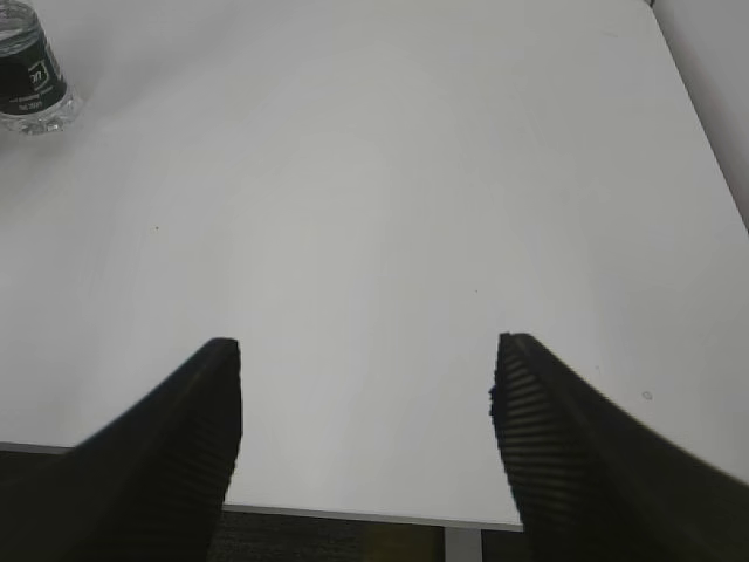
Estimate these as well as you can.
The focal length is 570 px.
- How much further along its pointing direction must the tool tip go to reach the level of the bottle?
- 370 mm more.
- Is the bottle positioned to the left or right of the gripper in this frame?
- Left, I think.
